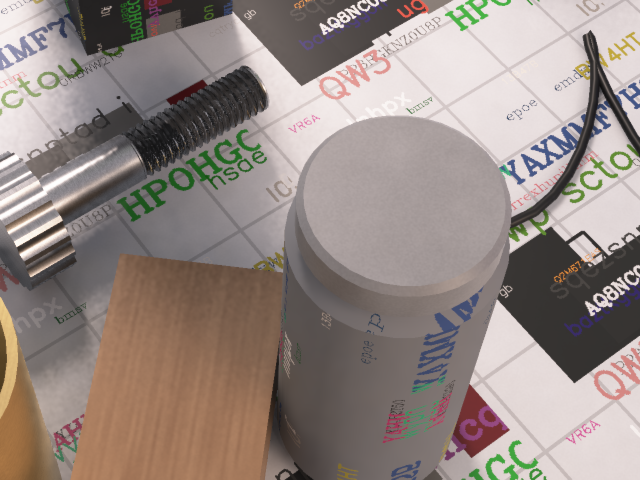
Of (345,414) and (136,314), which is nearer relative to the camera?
(345,414)

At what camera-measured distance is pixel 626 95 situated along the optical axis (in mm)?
560

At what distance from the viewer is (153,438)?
1.403 ft

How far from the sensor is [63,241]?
0.472m

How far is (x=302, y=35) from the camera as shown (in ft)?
1.866

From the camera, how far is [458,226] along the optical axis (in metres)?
0.351

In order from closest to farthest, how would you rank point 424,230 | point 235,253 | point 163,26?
point 424,230, point 235,253, point 163,26

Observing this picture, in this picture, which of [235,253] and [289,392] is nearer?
[289,392]

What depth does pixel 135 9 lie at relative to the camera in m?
0.545

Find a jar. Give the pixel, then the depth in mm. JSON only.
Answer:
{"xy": [387, 296], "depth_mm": 342}

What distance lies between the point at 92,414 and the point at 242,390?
1.93 inches

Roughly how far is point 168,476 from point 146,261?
0.079 meters

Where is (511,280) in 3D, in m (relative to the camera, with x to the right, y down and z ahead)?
(0.073, 0.015, 0.510)

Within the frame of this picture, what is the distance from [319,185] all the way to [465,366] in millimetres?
76

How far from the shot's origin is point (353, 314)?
0.356 metres

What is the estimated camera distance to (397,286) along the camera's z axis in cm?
34.1

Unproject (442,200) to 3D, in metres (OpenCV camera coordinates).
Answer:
(0.033, -0.010, 0.355)

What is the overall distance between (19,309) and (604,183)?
0.234 m
